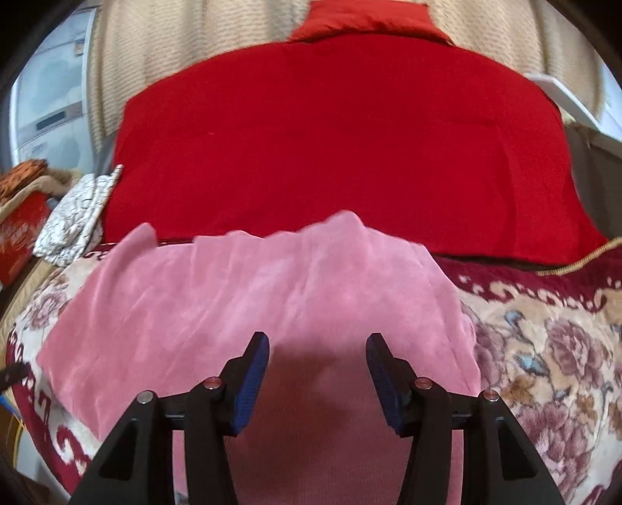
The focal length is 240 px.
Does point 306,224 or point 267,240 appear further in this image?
point 306,224

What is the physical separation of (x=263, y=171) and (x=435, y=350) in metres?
0.402

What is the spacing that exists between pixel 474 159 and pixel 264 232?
41.0 cm

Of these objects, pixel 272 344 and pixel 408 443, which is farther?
pixel 272 344

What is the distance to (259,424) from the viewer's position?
0.111 m

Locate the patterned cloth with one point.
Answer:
[77, 217]

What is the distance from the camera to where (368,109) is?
14.23 inches

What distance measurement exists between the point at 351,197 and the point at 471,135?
27.5 centimetres

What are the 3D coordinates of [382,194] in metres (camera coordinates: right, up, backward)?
(0.111, 0.131, -0.369)

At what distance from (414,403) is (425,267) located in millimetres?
167

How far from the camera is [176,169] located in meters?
0.439

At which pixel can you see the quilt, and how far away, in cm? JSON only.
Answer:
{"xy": [334, 147], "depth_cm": 38.2}

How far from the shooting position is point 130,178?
0.477 metres

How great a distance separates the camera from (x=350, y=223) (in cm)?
24.3

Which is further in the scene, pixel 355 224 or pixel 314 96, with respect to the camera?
pixel 314 96

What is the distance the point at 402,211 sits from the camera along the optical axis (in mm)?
363

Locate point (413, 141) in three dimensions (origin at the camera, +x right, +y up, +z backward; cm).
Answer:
(17.3, 23.3, -35.0)

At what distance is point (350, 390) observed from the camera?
125 mm

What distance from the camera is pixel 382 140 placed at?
0.363m

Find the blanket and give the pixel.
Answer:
(544, 350)

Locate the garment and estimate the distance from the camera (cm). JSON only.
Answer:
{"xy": [248, 303], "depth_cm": 20.2}

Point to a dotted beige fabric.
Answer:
(201, 35)
